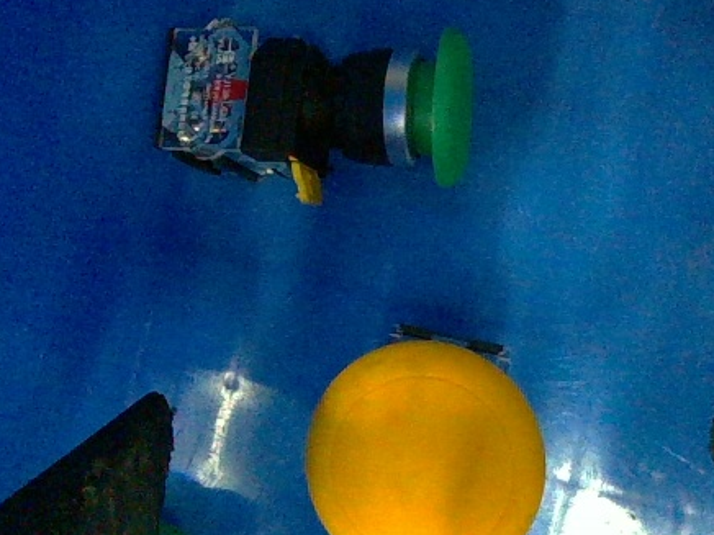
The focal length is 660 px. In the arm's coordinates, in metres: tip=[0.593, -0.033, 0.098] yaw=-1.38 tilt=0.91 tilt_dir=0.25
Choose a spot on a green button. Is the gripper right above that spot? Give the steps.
Green button: at (344, 100)
Going straight down, the gripper lands at: (429, 410)
Error right in the image ≈ -0.017 m
Error up in the image ≈ 0.075 m
Image right, in the arm's axes = (cos(yaw), sin(yaw)) = (cos(-1.38), sin(-1.38)) = (0.190, -0.982)
Image up, in the arm's axes = (-sin(yaw), cos(yaw)) = (0.982, 0.190)
Move = error right × image right + error up × image up = -0.017 × (0.190, -0.982) + 0.075 × (0.982, 0.190) = (0.070, 0.031) m
New position = tip + move = (0.593, -0.033) + (0.070, 0.031) = (0.663, -0.002) m
Length of the move = √(0.070² + 0.031²) = 0.077 m
Lined up (within 0.02 m)? 0.077 ≥ 0.02, so no
